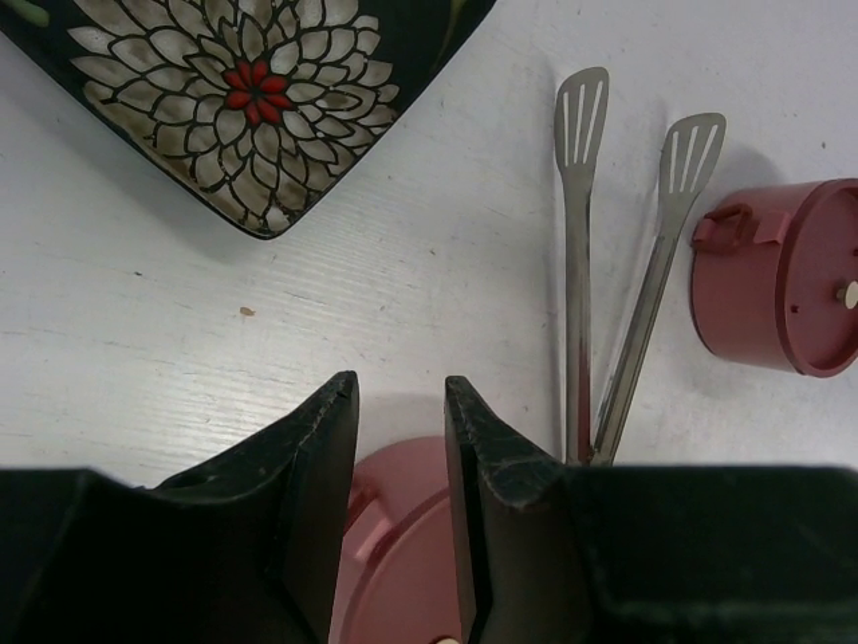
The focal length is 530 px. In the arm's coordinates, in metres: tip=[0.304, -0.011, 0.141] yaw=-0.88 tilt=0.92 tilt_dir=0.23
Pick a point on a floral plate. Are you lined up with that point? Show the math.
Floral plate: pixel (255, 99)
Spot straight below the gripper: (278, 340)
Offset right in the picture ≈ -0.012 m
Offset up in the picture ≈ 0.110 m
Picture right, in the arm's axes = (cos(yaw), sin(yaw)) = (cos(-0.88), sin(-0.88)) = (0.637, -0.771)
Picture up, in the arm's axes = (-sin(yaw), cos(yaw)) = (0.771, 0.637)
Move = offset right × picture right + offset up × picture up = -0.012 × (0.637, -0.771) + 0.110 × (0.771, 0.637) = (0.077, 0.079) m
Goal = tip + move = (0.304, -0.011) + (0.077, 0.079) = (0.381, 0.068) m
Distance to move = √(0.077² + 0.079²) = 0.110 m
Lined up (within 0.02 m)? 0.110 ≥ 0.02, so no
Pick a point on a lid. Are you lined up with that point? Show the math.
Lid: pixel (818, 271)
Spot straight below the gripper: (278, 340)
Offset right in the picture ≈ 0.376 m
Offset up in the picture ≈ 0.036 m
Picture right, in the arm's axes = (cos(yaw), sin(yaw)) = (cos(-0.88), sin(-0.88)) = (0.637, -0.771)
Picture up, in the arm's axes = (-sin(yaw), cos(yaw)) = (0.771, 0.637)
Move = offset right × picture right + offset up × picture up = 0.376 × (0.637, -0.771) + 0.036 × (0.771, 0.637) = (0.267, -0.267) m
Goal = tip + move = (0.304, -0.011) + (0.267, -0.267) = (0.571, -0.278) m
Distance to move = √(0.267² + (-0.267)²) = 0.378 m
Lined up (within 0.02 m)? 0.378 ≥ 0.02, so no
